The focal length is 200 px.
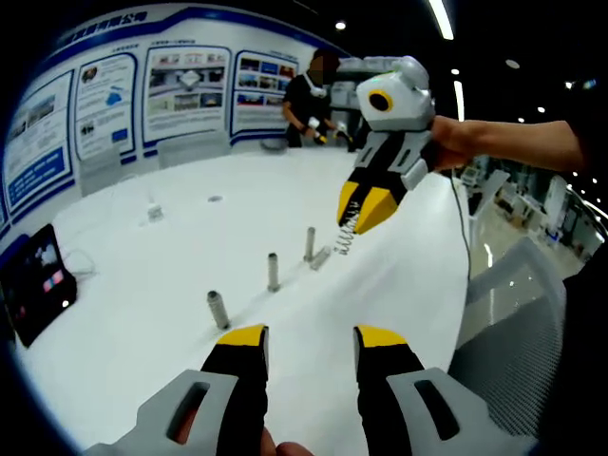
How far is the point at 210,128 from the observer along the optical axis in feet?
5.89

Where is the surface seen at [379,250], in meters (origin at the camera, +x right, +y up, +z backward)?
(0.138, -0.033, -0.366)

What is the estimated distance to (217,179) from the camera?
64.8cm

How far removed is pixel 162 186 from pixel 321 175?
60.8 cm

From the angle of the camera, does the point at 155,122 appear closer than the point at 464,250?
No

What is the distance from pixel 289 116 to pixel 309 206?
1.06m

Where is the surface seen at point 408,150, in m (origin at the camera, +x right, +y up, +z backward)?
(0.102, 0.083, -0.172)

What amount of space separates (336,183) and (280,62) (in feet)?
7.81

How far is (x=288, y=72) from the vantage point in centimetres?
205.0

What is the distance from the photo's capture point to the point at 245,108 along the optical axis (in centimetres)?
196.6

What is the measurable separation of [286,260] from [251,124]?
2.37 metres

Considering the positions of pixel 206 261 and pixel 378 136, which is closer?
pixel 378 136

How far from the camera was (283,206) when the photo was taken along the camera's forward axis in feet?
1.61

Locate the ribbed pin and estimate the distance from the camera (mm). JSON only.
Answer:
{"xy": [218, 309], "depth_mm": 180}

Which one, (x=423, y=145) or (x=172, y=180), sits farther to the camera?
(x=172, y=180)

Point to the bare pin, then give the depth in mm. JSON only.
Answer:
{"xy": [272, 270], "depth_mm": 241}

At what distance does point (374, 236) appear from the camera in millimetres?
411

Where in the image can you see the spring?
(343, 237)

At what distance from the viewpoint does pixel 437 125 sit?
6.51 inches

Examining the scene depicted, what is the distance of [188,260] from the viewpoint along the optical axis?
28.8cm
